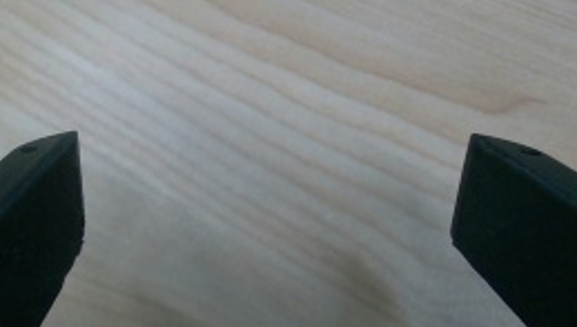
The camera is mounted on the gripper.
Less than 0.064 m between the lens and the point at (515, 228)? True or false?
false
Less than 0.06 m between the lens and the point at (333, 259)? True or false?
false
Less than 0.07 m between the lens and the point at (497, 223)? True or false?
false
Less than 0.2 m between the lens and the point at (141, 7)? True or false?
true
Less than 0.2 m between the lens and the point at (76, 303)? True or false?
true
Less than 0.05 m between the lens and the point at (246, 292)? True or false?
false
